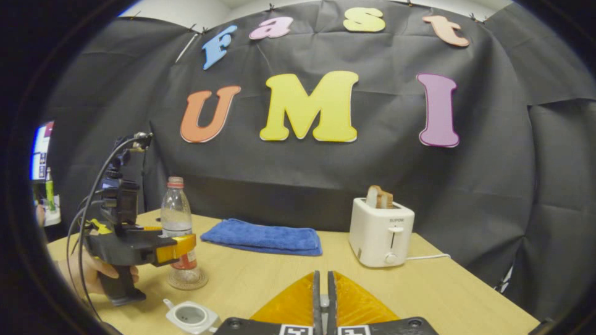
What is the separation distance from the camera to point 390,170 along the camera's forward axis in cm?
55.6

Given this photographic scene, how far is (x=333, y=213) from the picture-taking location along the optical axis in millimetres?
619

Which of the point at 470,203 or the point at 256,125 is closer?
the point at 470,203

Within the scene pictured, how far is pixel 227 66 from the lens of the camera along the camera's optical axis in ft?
2.684

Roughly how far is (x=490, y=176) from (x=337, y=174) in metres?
0.529

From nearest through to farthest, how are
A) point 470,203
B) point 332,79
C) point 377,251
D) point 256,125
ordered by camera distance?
1. point 377,251
2. point 470,203
3. point 332,79
4. point 256,125

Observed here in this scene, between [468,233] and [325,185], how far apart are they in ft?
1.756

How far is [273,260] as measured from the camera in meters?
0.433

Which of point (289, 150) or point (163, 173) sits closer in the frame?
point (289, 150)

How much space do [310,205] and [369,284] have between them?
361 millimetres

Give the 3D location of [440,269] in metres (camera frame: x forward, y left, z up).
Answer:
(0.307, -0.321, -0.265)

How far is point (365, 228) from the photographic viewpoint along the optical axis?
0.402 metres

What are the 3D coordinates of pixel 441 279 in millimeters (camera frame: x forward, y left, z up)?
(266, -295, -265)

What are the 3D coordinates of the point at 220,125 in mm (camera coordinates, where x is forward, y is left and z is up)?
(756, 320, 199)

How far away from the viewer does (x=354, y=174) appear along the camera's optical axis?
59.1 centimetres

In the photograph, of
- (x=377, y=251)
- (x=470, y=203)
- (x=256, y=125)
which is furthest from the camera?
(x=256, y=125)

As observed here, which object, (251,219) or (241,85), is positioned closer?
(251,219)

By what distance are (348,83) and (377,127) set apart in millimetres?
213

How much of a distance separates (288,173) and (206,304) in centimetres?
50.2

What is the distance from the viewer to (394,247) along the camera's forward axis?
1.168ft

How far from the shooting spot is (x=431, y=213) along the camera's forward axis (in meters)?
0.510

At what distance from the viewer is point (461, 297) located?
7.25 inches

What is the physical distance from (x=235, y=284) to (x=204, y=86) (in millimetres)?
954
